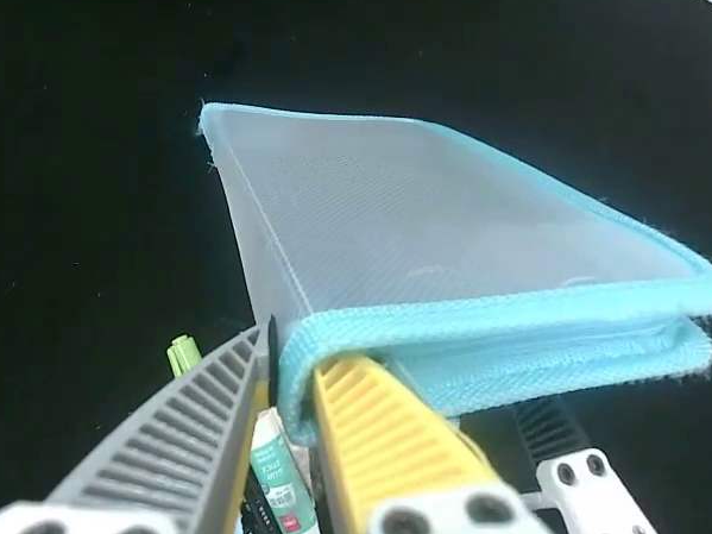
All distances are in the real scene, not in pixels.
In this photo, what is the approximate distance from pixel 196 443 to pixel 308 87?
11.56 inches

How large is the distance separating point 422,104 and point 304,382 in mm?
292

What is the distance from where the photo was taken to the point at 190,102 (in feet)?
1.057

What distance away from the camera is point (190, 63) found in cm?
33.0

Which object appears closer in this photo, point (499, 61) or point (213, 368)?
point (213, 368)

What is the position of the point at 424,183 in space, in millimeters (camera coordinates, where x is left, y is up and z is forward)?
(-31, 38, 246)

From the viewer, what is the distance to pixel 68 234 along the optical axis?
28.0 cm

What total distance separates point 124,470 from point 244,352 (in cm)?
4.6

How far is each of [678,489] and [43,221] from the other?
41.2cm

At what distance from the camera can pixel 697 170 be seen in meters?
0.433

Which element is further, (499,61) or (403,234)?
(499,61)

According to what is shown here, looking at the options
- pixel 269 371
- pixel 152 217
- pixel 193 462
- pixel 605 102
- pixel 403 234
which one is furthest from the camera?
pixel 605 102

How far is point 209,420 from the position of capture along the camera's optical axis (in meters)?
0.104

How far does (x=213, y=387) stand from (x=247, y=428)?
0.012 meters

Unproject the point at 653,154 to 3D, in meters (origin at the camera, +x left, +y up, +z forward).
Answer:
(-0.231, 0.088, 0.424)

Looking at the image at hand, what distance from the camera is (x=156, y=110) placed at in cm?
31.4

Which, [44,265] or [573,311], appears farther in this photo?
[44,265]

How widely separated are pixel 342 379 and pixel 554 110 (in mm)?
355

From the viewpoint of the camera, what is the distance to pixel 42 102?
11.61 inches

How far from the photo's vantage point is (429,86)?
38.0cm

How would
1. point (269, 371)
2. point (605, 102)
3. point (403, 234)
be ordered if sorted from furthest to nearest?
point (605, 102) → point (403, 234) → point (269, 371)

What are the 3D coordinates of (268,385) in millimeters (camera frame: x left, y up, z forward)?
(21, -29, 131)

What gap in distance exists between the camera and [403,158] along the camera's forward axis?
0.262 meters
